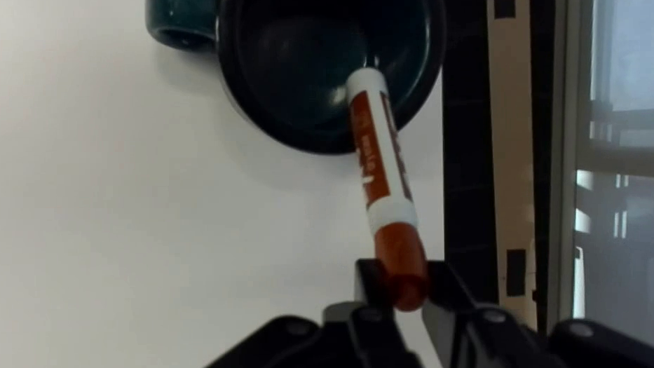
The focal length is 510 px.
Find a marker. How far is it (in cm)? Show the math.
Pixel: (385, 186)
Opposite edges: (365, 194), (407, 185)
Size in the image = √((407 − 365)² + (194 − 185)²) = 43 px
Real size ≈ 1.6 cm
Distance from the camera = focal length × real size / size in the image = 510 × 1.6 / 43 = 19.0 cm
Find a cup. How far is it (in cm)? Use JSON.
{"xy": [292, 33], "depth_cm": 27.5}
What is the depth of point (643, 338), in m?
1.074
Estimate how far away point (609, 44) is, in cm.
102.2
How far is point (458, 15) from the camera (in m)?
1.036
